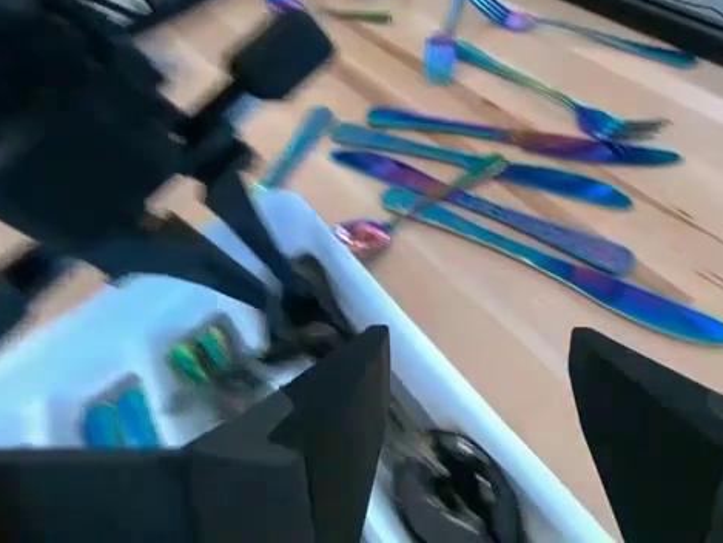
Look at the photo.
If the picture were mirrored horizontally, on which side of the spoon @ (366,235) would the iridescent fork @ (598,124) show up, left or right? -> Left.
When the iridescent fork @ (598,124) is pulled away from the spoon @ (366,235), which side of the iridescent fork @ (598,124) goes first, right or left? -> Right.
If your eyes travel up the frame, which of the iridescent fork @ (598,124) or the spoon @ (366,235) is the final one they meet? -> The iridescent fork.
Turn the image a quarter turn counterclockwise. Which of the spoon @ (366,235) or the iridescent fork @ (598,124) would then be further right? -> The spoon.
